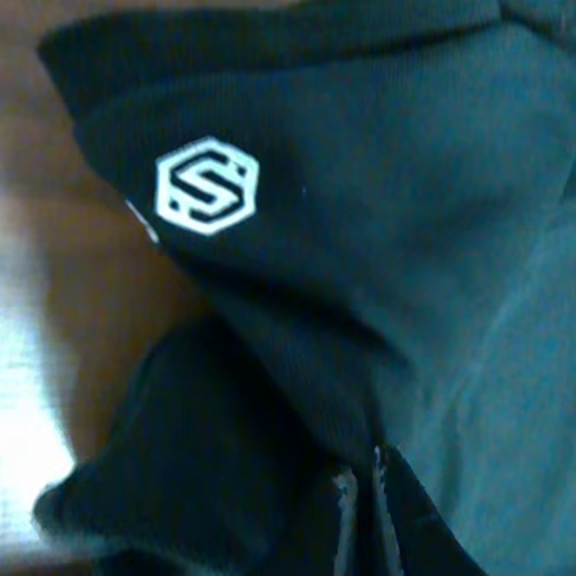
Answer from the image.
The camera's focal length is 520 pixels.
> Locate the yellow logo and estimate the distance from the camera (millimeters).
Not found
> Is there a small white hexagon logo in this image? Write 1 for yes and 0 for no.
1
